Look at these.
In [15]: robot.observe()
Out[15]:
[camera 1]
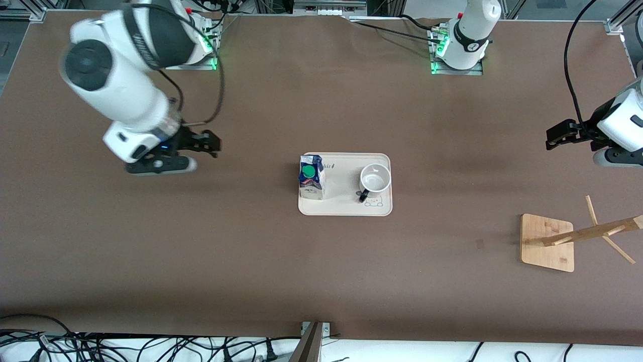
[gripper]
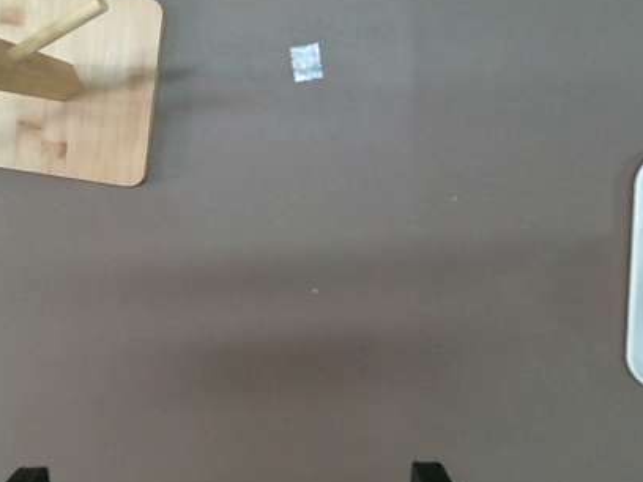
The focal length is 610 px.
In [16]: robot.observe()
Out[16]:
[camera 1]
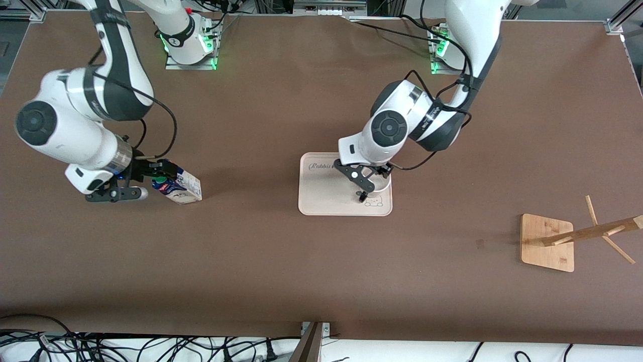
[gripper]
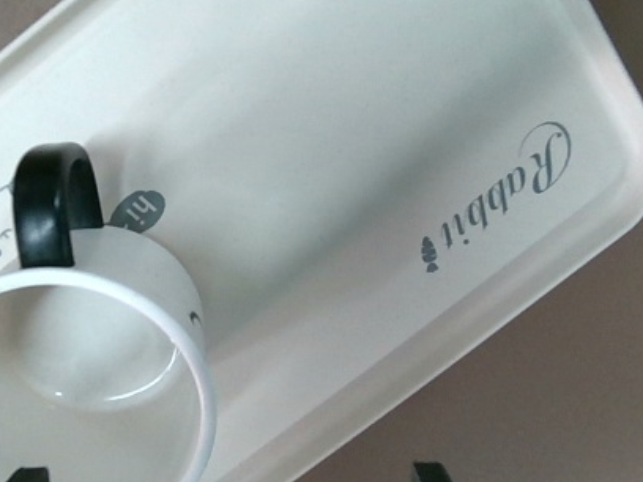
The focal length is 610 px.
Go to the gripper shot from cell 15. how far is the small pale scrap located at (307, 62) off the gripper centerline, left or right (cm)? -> It's 3.9 cm right.
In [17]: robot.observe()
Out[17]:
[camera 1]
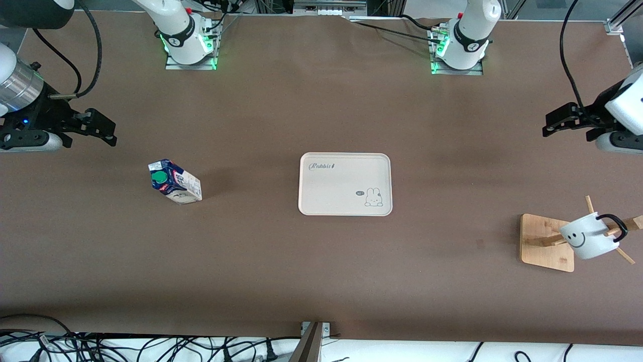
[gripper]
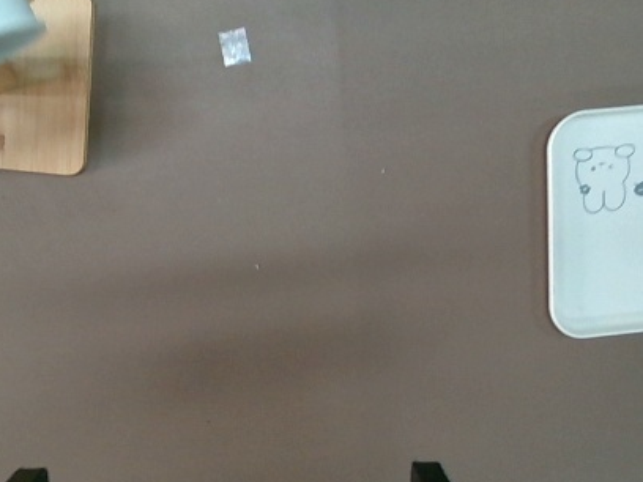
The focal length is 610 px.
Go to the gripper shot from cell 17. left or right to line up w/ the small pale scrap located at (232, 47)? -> For the small pale scrap located at (232, 47), it's left.
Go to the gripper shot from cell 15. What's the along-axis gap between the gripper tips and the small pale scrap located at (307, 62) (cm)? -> 37.3 cm or so.
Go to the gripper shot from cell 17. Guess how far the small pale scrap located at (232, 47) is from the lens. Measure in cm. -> About 54.1 cm.
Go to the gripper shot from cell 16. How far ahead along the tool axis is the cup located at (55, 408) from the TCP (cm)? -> 9.7 cm or so.
